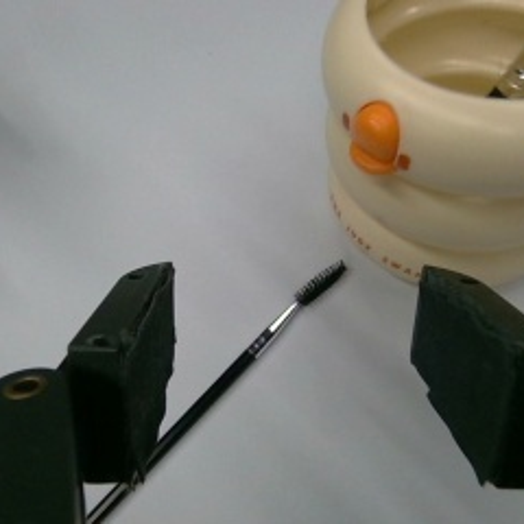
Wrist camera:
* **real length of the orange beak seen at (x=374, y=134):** 2 centimeters.
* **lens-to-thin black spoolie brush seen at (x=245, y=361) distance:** 20 centimeters.
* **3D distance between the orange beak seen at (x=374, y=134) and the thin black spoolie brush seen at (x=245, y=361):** 11 centimeters.
